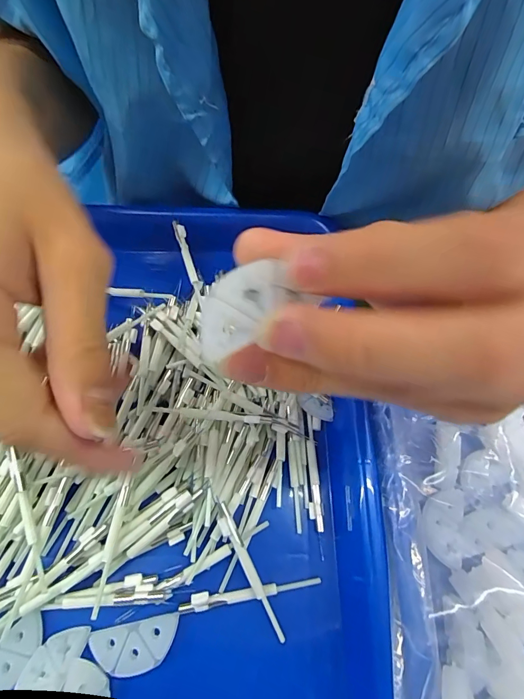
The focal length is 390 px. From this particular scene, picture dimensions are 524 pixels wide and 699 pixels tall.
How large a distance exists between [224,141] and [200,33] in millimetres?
56

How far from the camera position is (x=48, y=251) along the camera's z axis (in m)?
0.131

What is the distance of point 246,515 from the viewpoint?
0.207 m

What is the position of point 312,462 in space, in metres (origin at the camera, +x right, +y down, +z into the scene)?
(0.029, 0.064, 0.220)

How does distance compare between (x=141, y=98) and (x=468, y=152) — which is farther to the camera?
(x=141, y=98)

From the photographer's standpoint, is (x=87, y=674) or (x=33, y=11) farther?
(x=33, y=11)

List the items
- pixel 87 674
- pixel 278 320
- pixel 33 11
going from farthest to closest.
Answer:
1. pixel 33 11
2. pixel 87 674
3. pixel 278 320

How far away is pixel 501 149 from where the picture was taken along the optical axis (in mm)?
180

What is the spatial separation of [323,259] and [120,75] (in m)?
0.171

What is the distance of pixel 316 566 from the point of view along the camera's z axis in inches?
7.90

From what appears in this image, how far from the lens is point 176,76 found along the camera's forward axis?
0.588ft

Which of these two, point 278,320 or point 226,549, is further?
point 226,549

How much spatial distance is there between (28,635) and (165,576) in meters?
0.064

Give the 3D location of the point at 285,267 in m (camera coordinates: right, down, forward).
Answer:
(0.006, -0.022, 0.103)

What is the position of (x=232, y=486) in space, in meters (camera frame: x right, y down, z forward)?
(-0.016, 0.073, 0.208)

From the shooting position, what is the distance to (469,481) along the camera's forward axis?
8.46 inches

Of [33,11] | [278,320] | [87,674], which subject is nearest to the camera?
[278,320]

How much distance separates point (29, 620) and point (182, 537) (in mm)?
76

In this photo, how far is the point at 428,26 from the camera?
12.7 cm

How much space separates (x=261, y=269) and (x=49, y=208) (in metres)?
0.087

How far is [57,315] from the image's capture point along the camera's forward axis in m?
0.131

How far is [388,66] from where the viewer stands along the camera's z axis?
0.473 ft

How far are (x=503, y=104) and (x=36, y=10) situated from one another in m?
0.227
